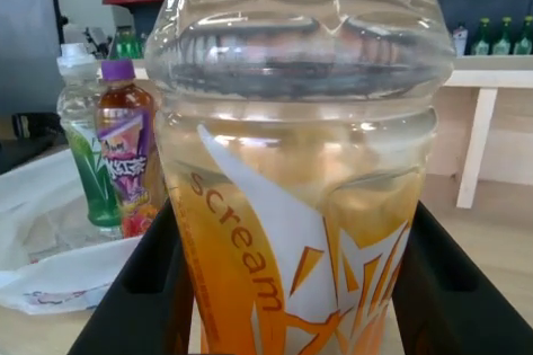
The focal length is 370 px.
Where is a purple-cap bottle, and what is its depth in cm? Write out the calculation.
Position in the image: (117, 68)
Endpoints: (101, 71), (133, 68)
Span in the image = √((133 - 101)² + (71 - 68)²) = 32 px
Actual span ≈ 2.8 cm
Distance from the camera = focal length × actual span / span in the image = 370 × 2.8 / 32 = 32.4 cm
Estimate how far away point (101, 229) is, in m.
0.472
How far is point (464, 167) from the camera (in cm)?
47.2
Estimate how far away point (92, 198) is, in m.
0.451
